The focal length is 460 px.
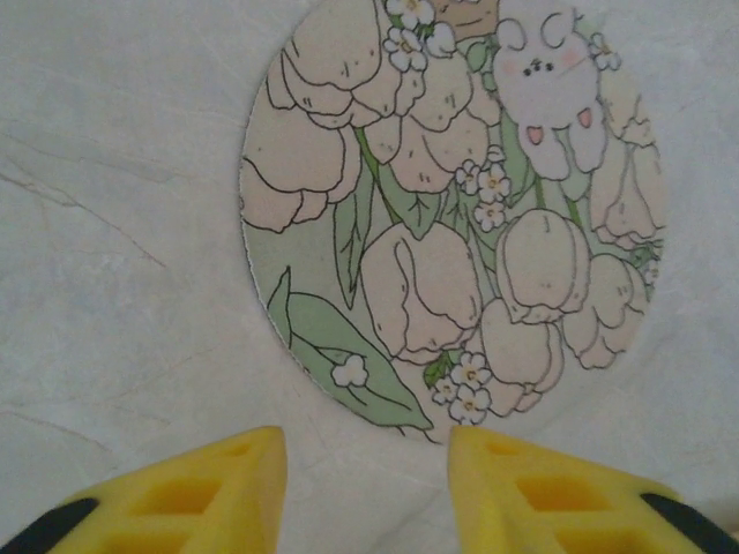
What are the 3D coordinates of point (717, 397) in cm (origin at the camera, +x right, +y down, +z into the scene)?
(16.8, 5.6, 21.2)

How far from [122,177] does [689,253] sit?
0.232m

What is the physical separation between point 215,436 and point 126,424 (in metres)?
0.025

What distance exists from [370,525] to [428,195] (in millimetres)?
116

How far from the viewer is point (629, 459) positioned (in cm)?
19.5

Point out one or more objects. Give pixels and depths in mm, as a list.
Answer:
- floral coaster (462,230): 166 mm

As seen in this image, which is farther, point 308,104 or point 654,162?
point 654,162

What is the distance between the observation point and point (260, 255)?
5.56 inches

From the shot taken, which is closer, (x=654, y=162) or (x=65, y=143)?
(x=65, y=143)

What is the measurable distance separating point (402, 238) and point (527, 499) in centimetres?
10.2

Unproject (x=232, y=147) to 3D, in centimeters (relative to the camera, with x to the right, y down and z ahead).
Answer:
(-4.0, -4.1, 13.9)

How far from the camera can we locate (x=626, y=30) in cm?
19.5

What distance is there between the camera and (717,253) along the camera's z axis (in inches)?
8.35

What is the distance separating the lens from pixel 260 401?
0.142 m

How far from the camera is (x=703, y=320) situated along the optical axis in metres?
0.209

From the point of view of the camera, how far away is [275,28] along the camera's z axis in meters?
0.144

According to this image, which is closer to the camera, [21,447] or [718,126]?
[21,447]

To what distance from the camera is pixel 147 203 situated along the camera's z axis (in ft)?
0.431
